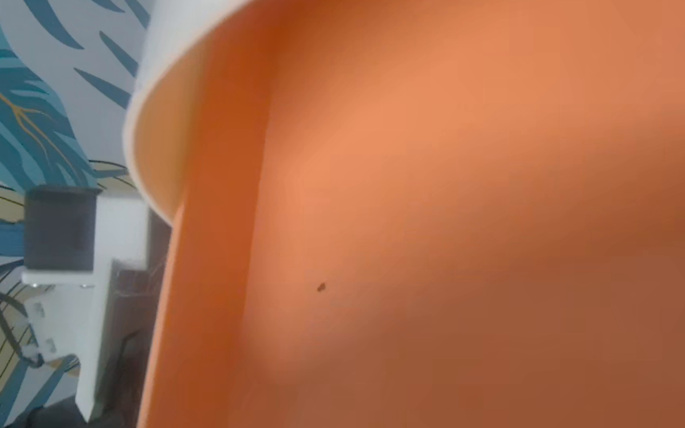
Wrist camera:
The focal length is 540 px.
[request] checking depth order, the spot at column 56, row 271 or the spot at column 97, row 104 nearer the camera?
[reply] The spot at column 56, row 271 is closer to the camera.
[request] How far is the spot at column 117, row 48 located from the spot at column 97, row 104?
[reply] It's about 6.4cm.
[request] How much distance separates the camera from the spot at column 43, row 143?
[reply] It's about 62.4cm away.
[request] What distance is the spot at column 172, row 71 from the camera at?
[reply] About 11.6cm.
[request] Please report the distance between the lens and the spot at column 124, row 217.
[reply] I'd estimate 24.5cm.
